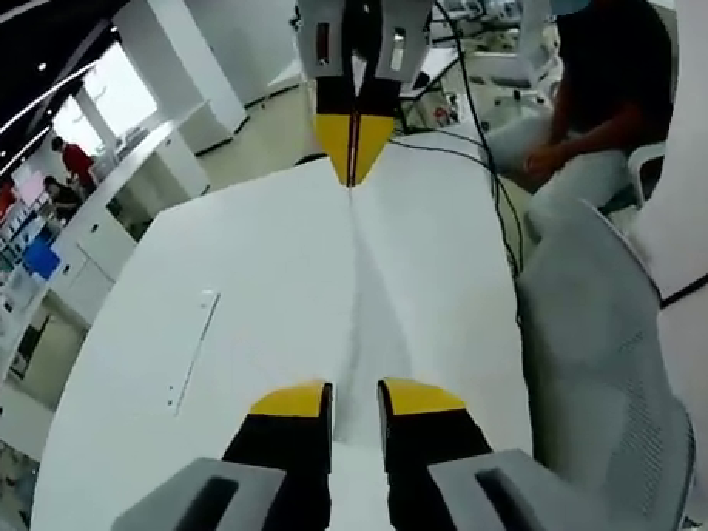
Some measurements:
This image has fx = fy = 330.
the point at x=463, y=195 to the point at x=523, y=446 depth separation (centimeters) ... 28.9
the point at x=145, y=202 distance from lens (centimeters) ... 291.7
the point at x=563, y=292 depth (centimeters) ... 32.5
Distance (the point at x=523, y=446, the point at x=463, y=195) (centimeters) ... 44.9
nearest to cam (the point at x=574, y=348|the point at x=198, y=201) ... point at x=574, y=348
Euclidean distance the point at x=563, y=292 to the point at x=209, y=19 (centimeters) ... 561.6
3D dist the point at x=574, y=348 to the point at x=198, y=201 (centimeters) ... 115.5
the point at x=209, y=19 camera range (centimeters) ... 361.2
